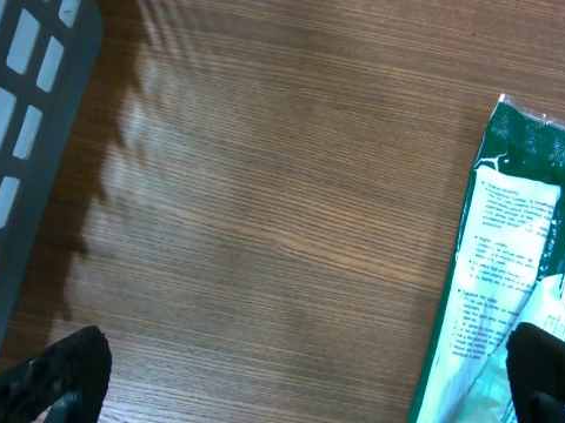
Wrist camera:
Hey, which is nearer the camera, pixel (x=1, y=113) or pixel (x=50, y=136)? pixel (x=1, y=113)
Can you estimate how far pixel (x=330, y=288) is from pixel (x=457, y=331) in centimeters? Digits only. 7.8
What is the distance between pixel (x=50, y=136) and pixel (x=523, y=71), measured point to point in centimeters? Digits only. 29.7
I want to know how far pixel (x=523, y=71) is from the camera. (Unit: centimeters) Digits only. 24.2
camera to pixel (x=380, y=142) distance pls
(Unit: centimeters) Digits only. 24.2
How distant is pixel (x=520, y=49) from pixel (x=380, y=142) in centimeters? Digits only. 11.6
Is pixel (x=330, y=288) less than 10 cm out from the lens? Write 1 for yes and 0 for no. 0
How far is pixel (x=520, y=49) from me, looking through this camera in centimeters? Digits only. 24.3
